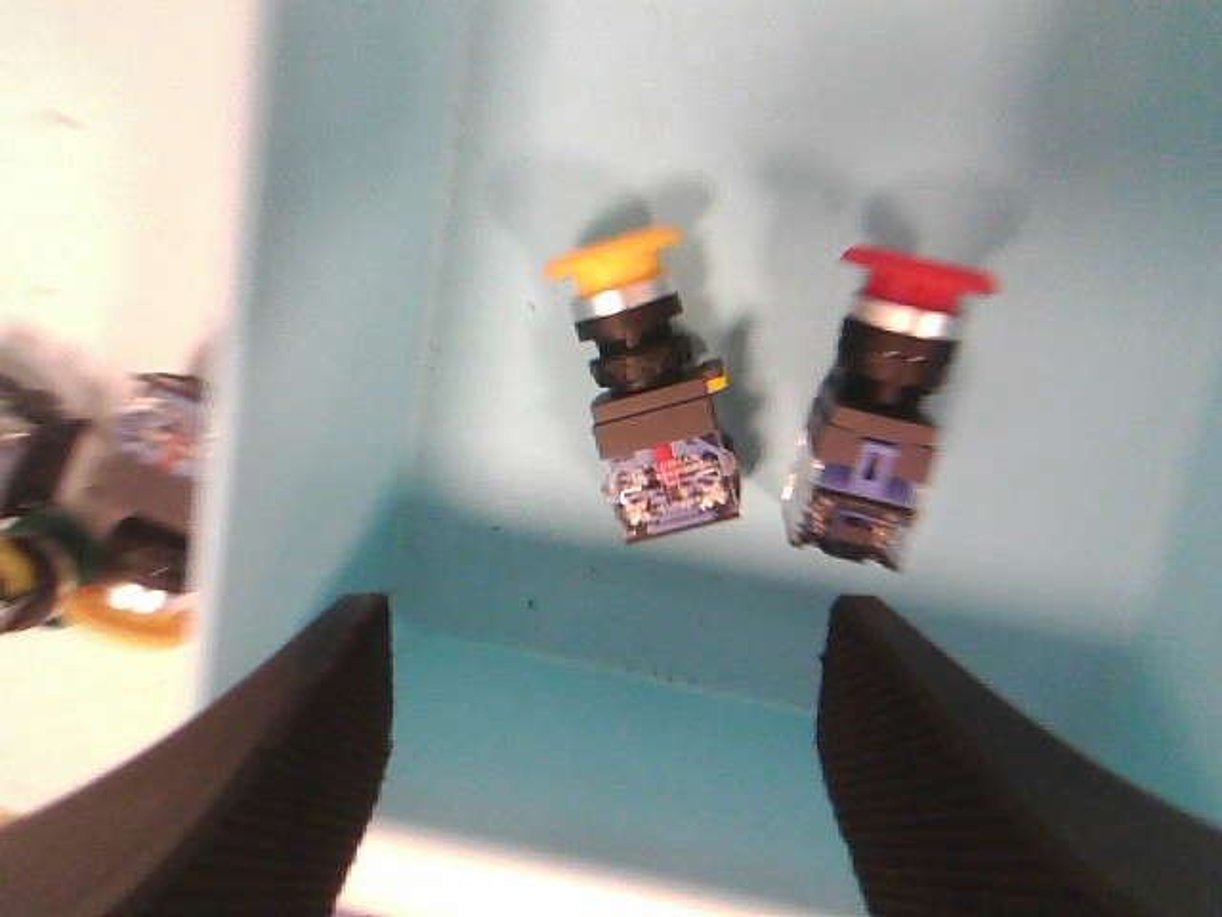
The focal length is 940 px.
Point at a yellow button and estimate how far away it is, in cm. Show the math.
Location: (617, 262)
Edges: (609, 240), (625, 285)
Apparent size = √((625 − 609)² + (285 − 240)²) = 48 px
Actual size ≈ 1.2 cm
Distance = focal length × actual size / apparent size = 940 × 1.2 / 48 = 23.5 cm
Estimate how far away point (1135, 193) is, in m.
0.259
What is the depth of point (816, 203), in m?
0.270
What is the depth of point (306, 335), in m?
0.205
